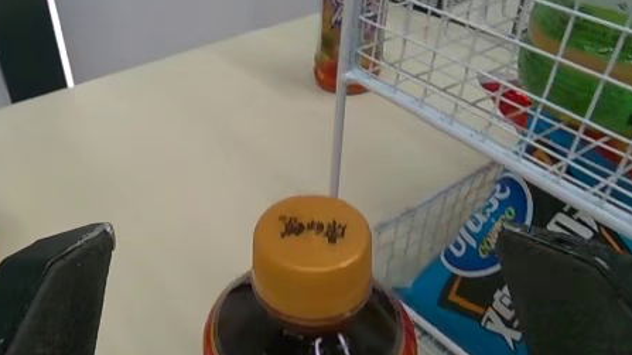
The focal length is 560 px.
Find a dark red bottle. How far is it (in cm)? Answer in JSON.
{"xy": [307, 342], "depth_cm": 14.7}
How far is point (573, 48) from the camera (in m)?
0.173
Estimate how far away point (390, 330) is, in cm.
15.6
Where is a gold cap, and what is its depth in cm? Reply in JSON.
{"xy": [310, 239], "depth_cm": 13.7}
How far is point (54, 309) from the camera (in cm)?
7.4
